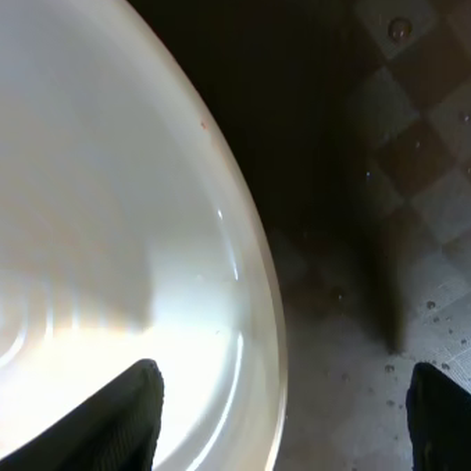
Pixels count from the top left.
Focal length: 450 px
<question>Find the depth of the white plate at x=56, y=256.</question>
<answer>Approx. 110 millimetres</answer>
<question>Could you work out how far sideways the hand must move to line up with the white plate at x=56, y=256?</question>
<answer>Left by 55 millimetres</answer>
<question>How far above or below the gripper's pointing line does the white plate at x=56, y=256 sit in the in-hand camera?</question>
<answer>Up by 17 millimetres</answer>
